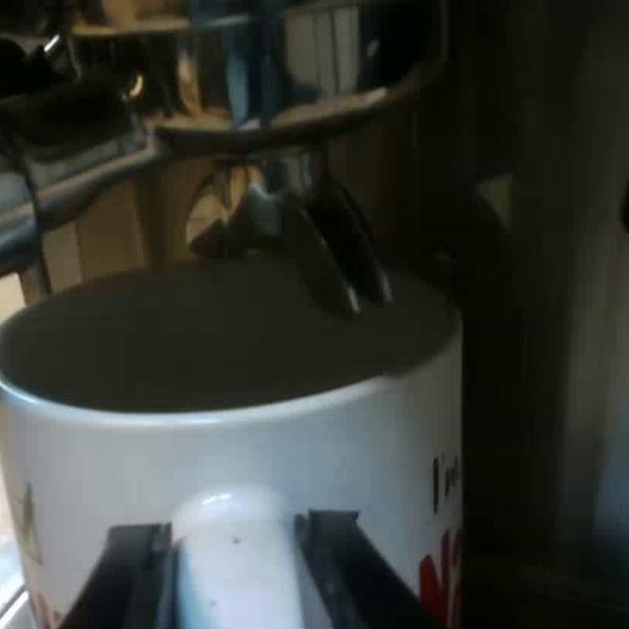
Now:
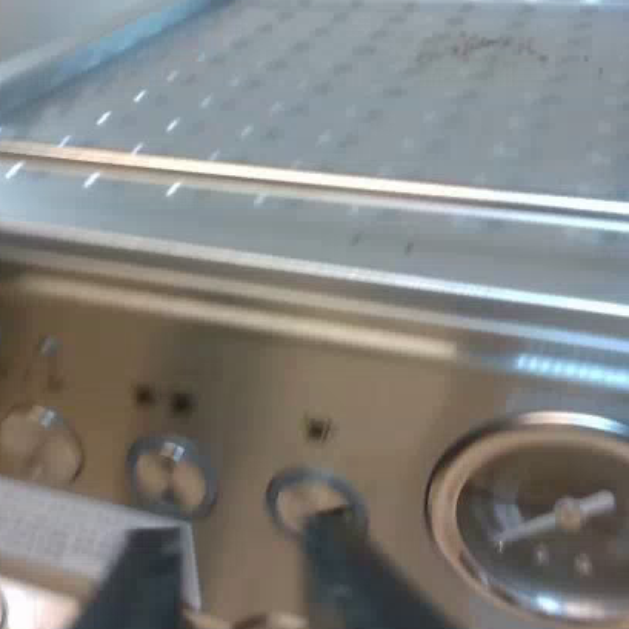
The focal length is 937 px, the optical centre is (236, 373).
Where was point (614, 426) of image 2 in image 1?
out of view
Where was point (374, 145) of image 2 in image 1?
out of view
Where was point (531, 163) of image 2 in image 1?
out of view
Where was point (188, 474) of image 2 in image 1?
out of view
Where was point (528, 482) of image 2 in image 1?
out of view
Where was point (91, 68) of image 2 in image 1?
out of view
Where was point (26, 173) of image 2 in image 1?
out of view
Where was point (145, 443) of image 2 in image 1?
out of view
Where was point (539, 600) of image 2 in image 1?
out of view
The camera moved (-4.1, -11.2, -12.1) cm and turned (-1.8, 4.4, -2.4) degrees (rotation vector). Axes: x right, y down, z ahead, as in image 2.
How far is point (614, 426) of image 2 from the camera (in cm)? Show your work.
Same point in image 1: out of view, so can't triangulate
Depth by eye: about 14.3 cm
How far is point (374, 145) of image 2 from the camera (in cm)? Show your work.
Same point in image 1: out of view, so can't triangulate
Depth by eye: about 19.3 cm
